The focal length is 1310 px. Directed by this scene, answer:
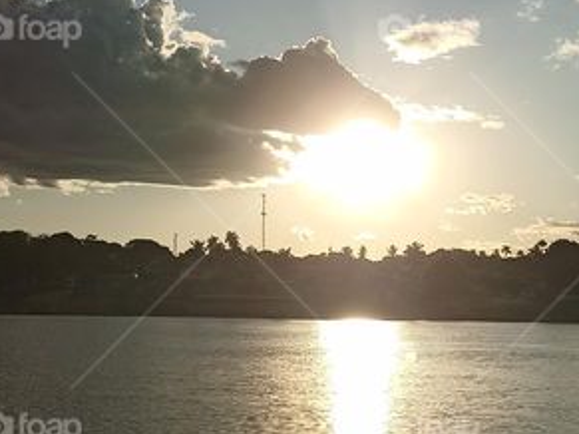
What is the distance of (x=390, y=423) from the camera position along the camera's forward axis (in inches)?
2464

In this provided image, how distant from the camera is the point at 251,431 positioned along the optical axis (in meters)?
56.7

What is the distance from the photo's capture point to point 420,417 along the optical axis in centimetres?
6612

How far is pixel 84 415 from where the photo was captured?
6241 cm

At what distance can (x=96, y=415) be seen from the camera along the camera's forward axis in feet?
207

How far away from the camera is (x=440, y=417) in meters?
66.1

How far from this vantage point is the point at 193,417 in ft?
203

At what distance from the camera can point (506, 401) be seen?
7358 cm
